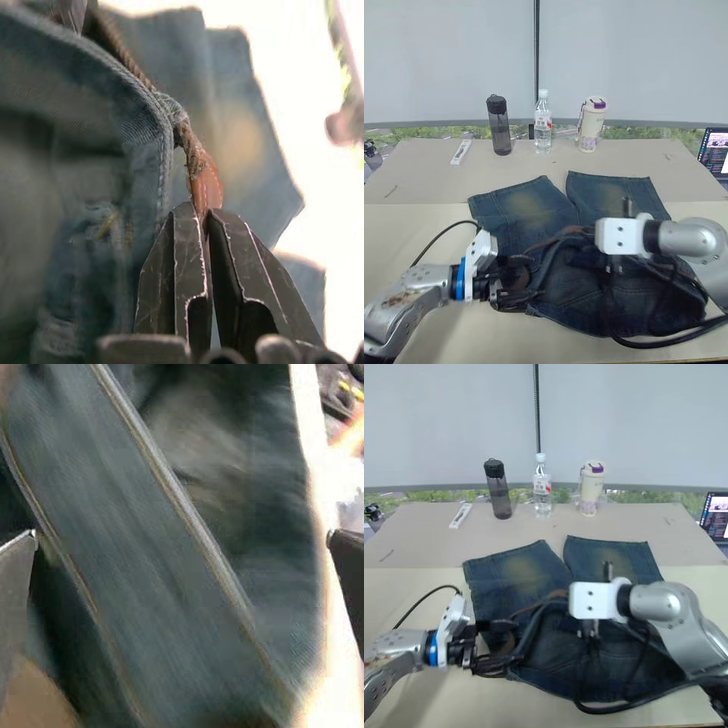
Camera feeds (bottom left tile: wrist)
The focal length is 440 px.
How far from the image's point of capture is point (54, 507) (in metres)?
0.143

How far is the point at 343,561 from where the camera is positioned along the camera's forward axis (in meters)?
0.104

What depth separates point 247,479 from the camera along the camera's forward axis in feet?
0.730

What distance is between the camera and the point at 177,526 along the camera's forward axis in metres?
0.124

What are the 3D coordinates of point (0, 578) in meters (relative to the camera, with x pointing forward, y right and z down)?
(0.078, -0.034, 0.006)

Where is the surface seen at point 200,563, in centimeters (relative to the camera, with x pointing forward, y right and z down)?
(12.1, 0.5, 0.5)

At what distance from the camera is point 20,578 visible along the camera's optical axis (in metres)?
0.091

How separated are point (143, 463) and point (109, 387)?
0.028m

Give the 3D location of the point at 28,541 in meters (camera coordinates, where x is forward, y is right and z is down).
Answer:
(0.098, -0.036, -0.001)

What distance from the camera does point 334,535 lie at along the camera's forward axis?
0.358 feet

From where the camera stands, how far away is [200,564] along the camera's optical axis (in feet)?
0.396

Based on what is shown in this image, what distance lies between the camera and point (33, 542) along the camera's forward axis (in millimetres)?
101

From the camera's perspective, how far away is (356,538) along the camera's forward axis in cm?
10.1
